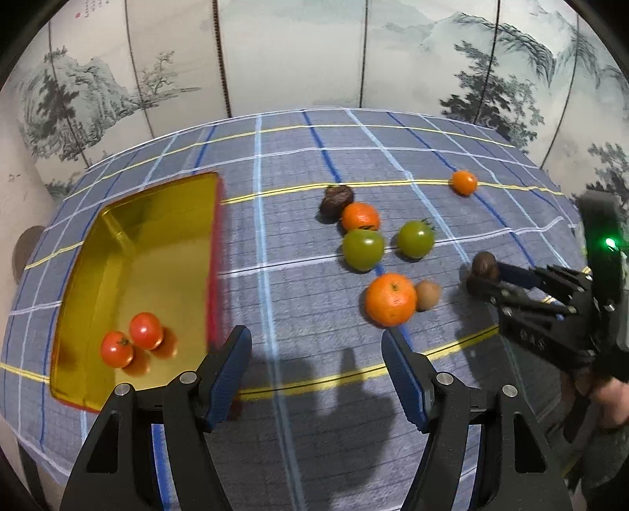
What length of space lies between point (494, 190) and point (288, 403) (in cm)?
42.0

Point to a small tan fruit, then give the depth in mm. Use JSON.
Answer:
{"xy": [428, 295], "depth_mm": 178}

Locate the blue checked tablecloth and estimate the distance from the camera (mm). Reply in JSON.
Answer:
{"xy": [298, 165], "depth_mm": 322}

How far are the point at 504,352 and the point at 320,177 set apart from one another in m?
0.294

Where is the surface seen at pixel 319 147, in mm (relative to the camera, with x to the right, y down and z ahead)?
(7, -192, 358)

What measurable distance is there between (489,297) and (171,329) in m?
0.271

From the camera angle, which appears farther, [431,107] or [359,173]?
[431,107]

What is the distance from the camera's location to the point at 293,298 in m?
0.198

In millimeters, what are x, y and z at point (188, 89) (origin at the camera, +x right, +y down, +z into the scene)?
(-486, -680, 652)

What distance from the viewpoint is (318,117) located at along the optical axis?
45.4 cm

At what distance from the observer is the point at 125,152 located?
1.426 ft

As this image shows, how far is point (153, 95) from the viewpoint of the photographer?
0.671 m

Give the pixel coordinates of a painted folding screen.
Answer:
[298, 51]

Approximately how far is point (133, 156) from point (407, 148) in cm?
59.6

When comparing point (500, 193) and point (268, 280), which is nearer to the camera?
point (268, 280)

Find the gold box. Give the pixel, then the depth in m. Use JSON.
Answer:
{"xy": [165, 220], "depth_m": 0.257}

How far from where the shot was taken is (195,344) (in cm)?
17.1

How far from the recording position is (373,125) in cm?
43.3

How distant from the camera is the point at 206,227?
249 millimetres

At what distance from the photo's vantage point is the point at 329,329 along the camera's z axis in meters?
0.182

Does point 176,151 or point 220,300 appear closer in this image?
point 220,300
